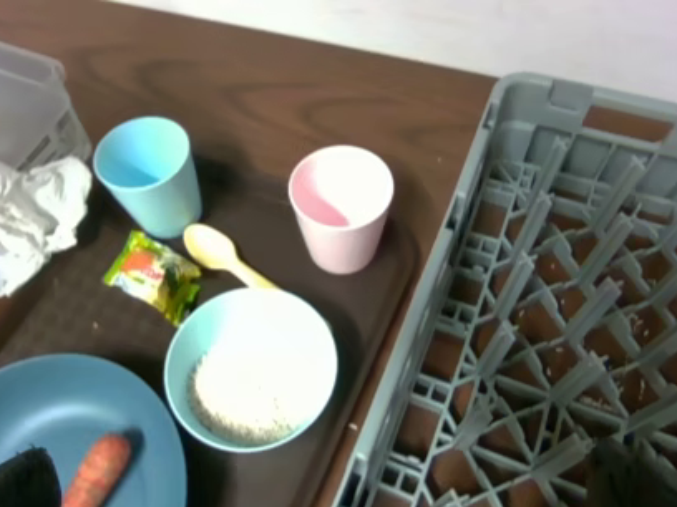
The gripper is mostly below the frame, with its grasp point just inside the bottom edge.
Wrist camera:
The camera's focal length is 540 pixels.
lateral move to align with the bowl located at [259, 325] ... left: 0.042 meters
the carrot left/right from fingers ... left: 0.143 meters
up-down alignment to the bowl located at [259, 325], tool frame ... down: 0.121 meters
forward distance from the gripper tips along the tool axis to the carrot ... 0.214 meters
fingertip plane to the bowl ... 0.295 meters
